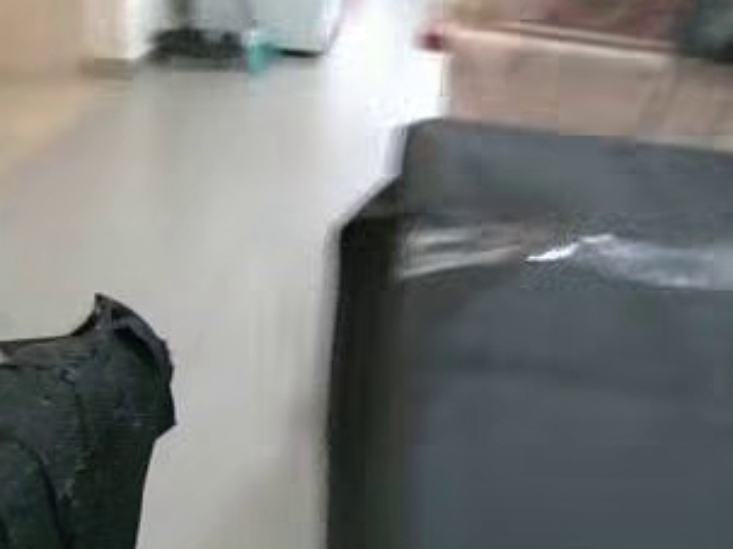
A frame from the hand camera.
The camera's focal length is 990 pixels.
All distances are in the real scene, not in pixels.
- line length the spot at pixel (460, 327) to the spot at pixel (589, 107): 67.2 centimetres
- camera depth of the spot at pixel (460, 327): 40.5 centimetres
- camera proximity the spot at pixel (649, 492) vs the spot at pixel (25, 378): the spot at pixel (25, 378)
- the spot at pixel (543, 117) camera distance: 102.5 centimetres
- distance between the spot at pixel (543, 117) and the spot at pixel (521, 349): 67.5 centimetres
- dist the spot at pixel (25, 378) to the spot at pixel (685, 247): 46.7 centimetres
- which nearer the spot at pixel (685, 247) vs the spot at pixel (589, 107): the spot at pixel (685, 247)
